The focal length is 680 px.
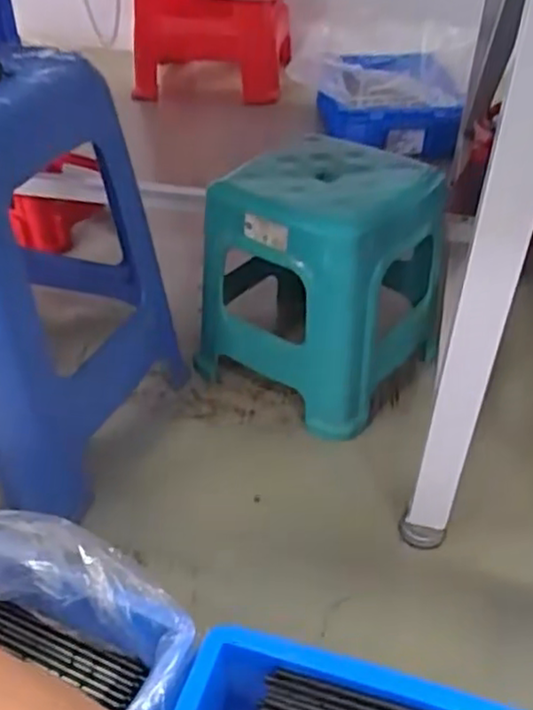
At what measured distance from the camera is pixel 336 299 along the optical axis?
82.3 centimetres

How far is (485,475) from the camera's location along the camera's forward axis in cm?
88.8

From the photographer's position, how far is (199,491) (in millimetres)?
836

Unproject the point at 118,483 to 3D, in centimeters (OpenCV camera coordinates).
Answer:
(-18.8, 16.4, 84.9)

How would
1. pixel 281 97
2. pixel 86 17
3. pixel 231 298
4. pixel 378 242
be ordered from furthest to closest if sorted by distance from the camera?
pixel 86 17
pixel 281 97
pixel 231 298
pixel 378 242

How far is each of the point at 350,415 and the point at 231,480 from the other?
176mm

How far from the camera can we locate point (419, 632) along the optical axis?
2.388 ft

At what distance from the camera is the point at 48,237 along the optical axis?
134.4cm

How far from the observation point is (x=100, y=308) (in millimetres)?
1135

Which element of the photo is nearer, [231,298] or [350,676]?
[350,676]

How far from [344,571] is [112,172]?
51.6cm

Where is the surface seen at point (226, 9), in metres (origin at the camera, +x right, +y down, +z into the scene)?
(-0.090, -0.755, 1.635)

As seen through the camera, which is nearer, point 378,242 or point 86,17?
point 378,242

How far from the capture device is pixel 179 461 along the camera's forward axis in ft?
2.866

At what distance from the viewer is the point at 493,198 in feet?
1.720

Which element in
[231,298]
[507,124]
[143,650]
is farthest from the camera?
[231,298]

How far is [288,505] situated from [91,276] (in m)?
0.426

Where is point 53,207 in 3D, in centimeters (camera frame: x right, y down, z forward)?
(-37.7, -25.5, 125.0)

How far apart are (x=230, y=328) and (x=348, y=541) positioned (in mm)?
341

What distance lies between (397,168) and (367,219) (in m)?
0.119

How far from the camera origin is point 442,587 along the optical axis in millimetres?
747

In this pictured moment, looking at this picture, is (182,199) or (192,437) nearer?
(192,437)

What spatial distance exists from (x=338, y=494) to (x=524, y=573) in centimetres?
22.7
